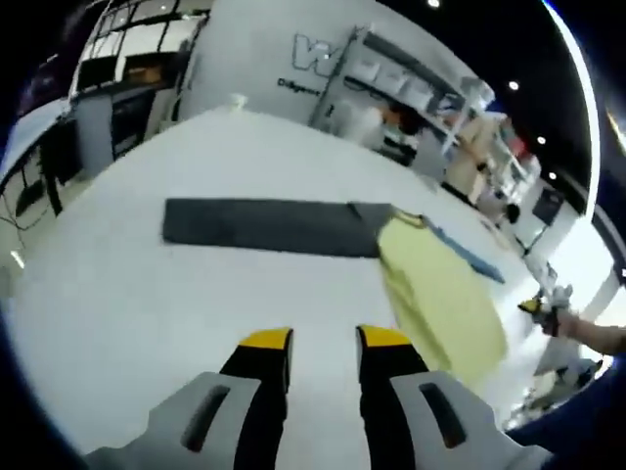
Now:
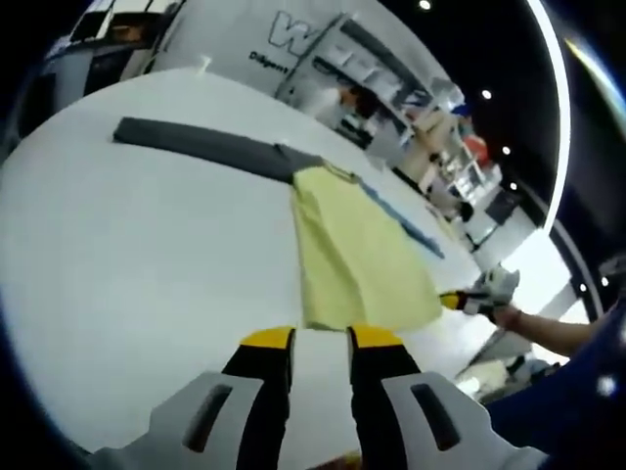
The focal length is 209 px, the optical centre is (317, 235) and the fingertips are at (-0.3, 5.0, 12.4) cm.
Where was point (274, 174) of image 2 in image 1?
[360, 251]
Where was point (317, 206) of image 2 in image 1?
[408, 282]
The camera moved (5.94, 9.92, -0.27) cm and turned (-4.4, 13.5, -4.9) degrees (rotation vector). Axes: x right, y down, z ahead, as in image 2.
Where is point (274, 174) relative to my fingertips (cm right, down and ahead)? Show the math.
Match in image 1: (360, 251)
Lens distortion: small
With the camera's turn undone = (360, 251) rotated by (4.4, -13.5, 4.9) degrees = (309, 236)
Shift in y = 236 - 174 = 62 px
Pixels from centre = 236 - 235 = 1 px
Depth = (focal length × move down - pixels from centre × move ahead) / shift = (209 × 9.92 - 1 × (-0.27)) / 62 = (2073.28 - (-0.27)) / 62 = 2073.55 / 62 = 33.4 cm
Right of the camera ≈ -7.3 cm
Down from the camera ≈ -10.2 cm
From the fingertips = (right, down, depth) - fingertips = (-7.3, -10.2, 33.4) - (-0.3, 5.0, 12.4) = (-7.0, -15.2, 21.0) cm
Between the fingers? no
